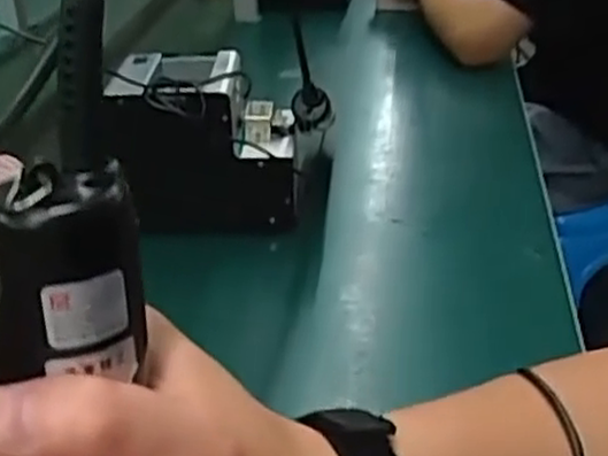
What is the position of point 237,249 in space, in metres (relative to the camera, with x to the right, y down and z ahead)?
(-0.067, 0.022, 0.845)

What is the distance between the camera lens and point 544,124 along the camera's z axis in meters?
1.47

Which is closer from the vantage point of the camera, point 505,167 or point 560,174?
point 505,167

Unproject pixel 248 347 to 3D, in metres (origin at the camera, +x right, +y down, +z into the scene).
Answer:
(-0.057, 0.120, 0.856)

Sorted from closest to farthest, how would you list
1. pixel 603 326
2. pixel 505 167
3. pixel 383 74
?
pixel 505 167 < pixel 383 74 < pixel 603 326

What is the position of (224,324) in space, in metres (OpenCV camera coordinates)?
(-0.081, 0.097, 0.851)

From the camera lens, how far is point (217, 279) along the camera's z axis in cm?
84.9

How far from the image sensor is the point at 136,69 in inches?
34.15

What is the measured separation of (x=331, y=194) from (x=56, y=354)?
775mm

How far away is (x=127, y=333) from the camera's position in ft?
0.69

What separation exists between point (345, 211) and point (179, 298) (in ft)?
0.69

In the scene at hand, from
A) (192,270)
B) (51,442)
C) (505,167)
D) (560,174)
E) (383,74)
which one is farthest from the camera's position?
(560,174)

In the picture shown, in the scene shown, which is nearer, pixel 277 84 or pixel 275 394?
pixel 275 394

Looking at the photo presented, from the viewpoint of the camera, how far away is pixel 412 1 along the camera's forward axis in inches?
57.01

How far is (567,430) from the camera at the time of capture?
1.083 ft

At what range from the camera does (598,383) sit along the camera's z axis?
0.35 m

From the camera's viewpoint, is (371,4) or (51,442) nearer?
(51,442)

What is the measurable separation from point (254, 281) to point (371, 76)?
19.32 inches

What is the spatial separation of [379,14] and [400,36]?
2.98 inches

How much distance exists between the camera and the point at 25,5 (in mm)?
1567

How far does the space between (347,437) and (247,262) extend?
1.899ft

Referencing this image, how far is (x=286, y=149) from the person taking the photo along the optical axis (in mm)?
821
